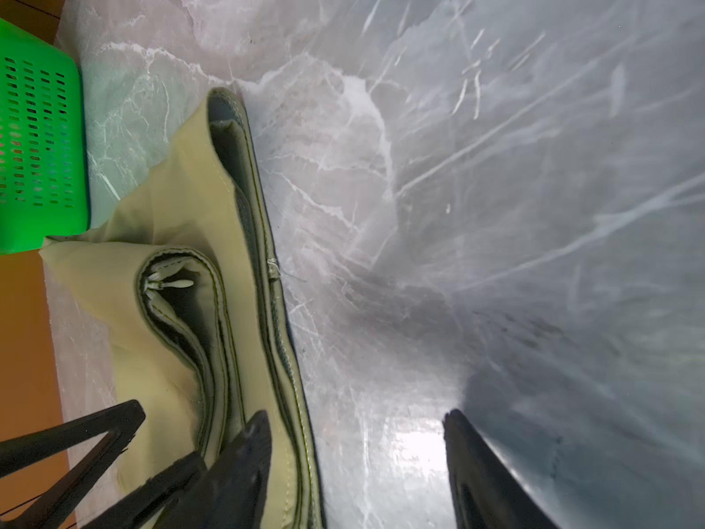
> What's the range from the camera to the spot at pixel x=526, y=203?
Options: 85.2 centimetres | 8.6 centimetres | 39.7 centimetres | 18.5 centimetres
8.6 centimetres
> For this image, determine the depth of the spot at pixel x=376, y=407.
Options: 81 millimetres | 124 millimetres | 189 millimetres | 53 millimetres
124 millimetres
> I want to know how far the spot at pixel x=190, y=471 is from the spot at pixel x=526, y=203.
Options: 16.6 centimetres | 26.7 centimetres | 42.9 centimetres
16.6 centimetres
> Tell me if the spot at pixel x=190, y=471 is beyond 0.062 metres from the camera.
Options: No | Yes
Yes
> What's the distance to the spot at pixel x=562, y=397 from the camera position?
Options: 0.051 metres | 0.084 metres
0.084 metres
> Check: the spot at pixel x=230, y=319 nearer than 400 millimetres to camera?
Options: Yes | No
Yes
